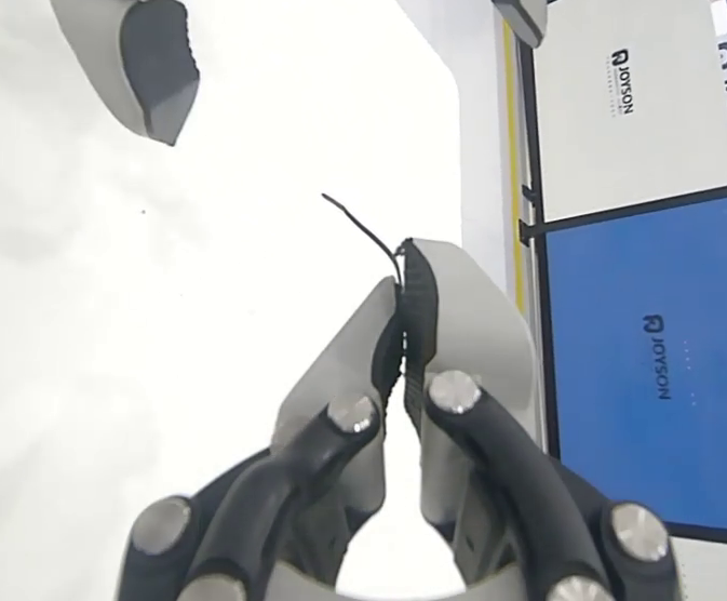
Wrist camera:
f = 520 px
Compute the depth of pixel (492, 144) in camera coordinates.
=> 7.5 feet from the camera.
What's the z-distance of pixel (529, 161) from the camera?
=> I'd say 8.4 feet.
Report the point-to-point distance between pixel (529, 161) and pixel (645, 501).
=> roughly 5.7 feet
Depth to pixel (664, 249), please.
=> 6.8 feet, roughly.
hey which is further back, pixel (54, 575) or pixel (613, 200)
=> Pixel (613, 200) lies farther out.
